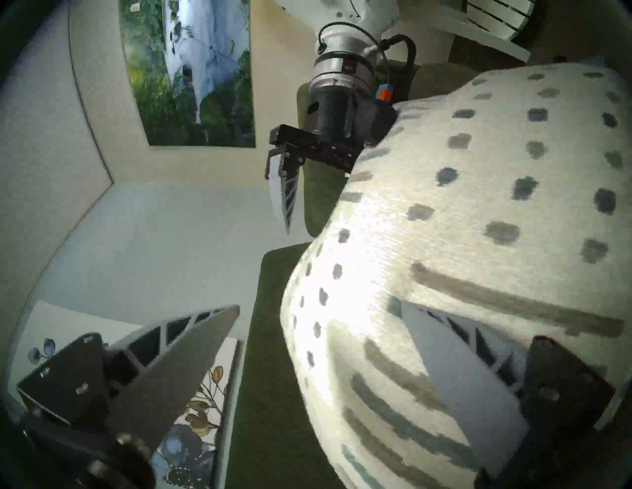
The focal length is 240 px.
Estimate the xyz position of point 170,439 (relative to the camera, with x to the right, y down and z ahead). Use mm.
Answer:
(-537, 724, 735)

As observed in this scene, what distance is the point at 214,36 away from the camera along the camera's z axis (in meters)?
1.123

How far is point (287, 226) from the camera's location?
0.257m

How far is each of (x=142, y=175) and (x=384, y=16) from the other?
7.110ft

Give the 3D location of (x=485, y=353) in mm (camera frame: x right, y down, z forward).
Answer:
(55, 34, 69)

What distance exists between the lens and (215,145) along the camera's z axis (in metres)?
1.612

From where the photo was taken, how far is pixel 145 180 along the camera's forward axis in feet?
5.953

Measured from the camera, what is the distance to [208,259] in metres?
1.361

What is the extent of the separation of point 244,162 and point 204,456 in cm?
169.7

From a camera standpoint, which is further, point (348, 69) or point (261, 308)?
point (261, 308)

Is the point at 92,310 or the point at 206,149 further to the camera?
the point at 206,149

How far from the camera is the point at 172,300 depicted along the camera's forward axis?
1.155 metres

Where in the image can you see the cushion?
(479,204)

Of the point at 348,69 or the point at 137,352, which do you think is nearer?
the point at 137,352

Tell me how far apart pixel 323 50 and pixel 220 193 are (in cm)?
171.4

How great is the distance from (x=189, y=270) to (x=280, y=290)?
2.475 feet

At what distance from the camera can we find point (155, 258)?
1323 mm

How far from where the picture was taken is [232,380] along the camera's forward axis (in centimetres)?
93.4
